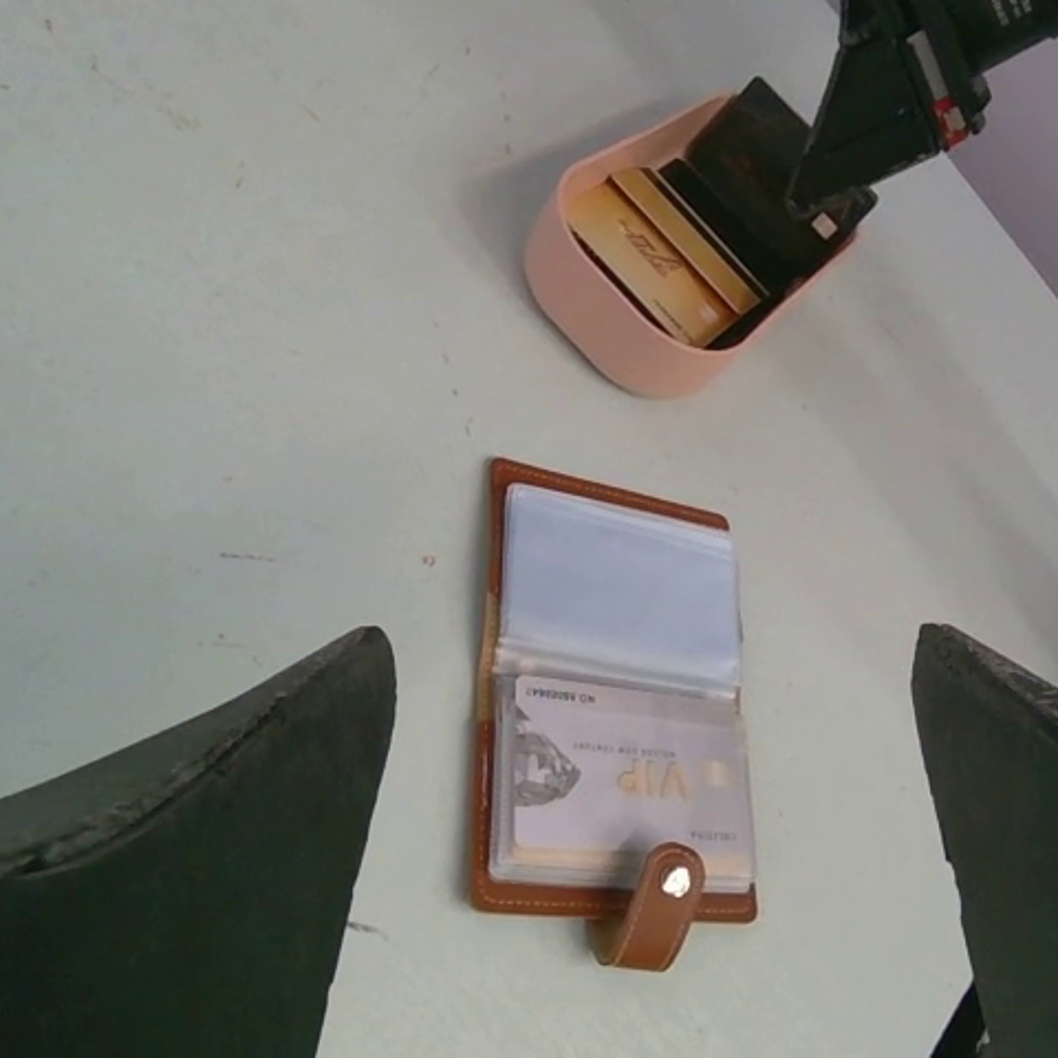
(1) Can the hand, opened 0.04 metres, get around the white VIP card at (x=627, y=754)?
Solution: Nope.
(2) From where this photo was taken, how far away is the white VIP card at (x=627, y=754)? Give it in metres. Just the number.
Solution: 0.315
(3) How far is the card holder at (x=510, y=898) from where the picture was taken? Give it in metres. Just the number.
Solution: 0.280
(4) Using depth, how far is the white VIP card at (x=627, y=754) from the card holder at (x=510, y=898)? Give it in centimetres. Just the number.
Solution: 5.9
